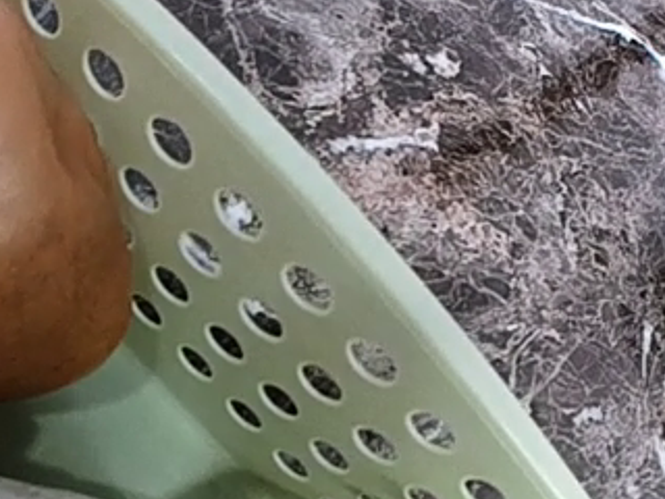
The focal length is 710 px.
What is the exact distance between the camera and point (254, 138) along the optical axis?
0.309 feet

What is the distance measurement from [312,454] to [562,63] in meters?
0.22

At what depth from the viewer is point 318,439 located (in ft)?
0.43

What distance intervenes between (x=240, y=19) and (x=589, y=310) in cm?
15.3

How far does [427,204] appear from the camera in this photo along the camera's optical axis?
0.22 m

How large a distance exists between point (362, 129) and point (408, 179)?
2.1 centimetres

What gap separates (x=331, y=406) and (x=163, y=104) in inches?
2.27

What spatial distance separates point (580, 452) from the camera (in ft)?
0.73

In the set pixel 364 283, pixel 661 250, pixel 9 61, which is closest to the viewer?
pixel 9 61

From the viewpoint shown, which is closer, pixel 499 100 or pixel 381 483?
pixel 381 483

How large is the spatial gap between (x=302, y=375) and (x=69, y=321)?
0.04 metres

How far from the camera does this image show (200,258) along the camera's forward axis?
11.7cm

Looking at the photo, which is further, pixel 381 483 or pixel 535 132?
pixel 535 132

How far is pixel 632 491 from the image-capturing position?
230 mm

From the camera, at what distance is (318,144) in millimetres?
209

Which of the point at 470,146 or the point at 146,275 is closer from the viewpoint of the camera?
the point at 146,275

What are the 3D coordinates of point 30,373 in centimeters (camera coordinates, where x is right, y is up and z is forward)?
(-4.6, -1.8, 10.0)

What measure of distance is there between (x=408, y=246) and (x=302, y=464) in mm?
87

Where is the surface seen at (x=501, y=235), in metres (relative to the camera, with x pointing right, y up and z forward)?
(0.056, 0.005, 0.234)

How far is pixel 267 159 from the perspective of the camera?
0.311 feet

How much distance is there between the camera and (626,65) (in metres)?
0.32

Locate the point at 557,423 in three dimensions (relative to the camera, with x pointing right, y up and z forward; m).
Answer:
(0.075, -0.054, 0.220)

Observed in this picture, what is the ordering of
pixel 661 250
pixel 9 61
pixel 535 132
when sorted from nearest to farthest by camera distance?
1. pixel 9 61
2. pixel 535 132
3. pixel 661 250
